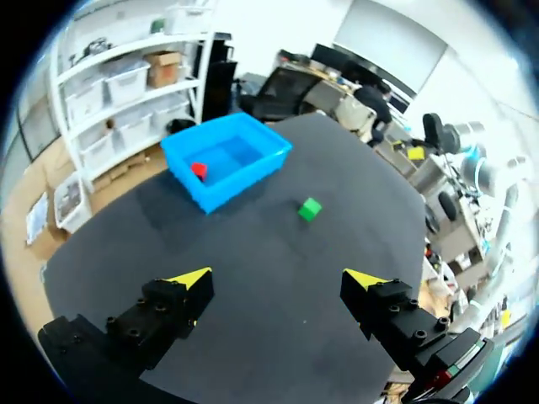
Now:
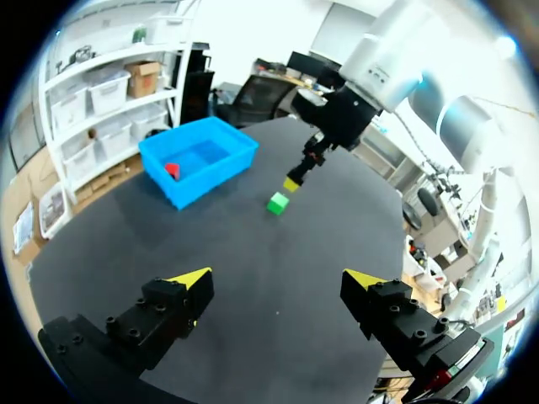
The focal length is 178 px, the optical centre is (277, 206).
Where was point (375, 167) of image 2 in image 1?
[397, 165]
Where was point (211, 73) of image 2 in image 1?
[234, 63]
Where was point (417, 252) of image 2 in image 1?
[432, 256]
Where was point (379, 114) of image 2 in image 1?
[403, 112]
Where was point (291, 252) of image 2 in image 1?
[320, 260]
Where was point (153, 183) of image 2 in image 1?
[178, 183]
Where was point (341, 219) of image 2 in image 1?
[369, 225]
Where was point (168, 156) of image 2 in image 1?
[194, 154]
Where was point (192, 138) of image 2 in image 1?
[220, 136]
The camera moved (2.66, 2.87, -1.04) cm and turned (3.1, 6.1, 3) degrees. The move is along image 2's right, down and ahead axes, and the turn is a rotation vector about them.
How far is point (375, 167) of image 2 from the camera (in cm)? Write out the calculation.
Match in image 1: (397, 165)
Lens distortion: too large to triangulate
Depth by eye ≈ 268.0 cm
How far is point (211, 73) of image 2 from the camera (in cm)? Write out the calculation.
Match in image 1: (234, 63)
Lens distortion: too large to triangulate
Depth by eye ≈ 125.3 cm
